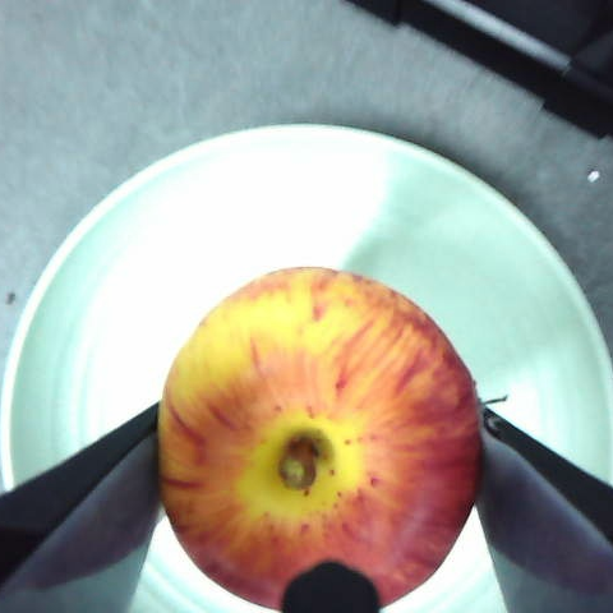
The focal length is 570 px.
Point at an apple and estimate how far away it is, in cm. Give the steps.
Position in the image: (318, 422)
Opposite edges: (160, 438), (478, 435)
Size in the image = sqrt((478 - 160)^2 + (438 - 435)^2) = 318 px
Real size ≈ 5.8 cm
Depth = focal length * real size / size in the image = 570 * 5.8 / 318 = 10.4 cm
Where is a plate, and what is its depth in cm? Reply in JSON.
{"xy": [242, 204], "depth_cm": 20.3}
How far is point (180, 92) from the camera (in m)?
0.219
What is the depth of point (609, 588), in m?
0.077
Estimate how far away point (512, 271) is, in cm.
19.2
